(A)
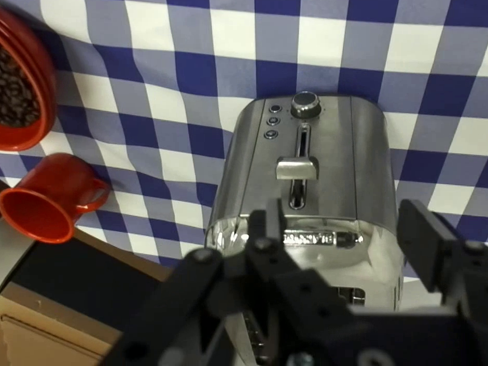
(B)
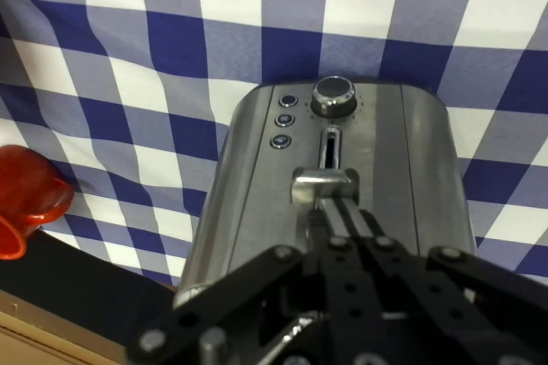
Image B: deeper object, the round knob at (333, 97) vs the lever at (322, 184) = round knob
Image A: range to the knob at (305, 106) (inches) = 12
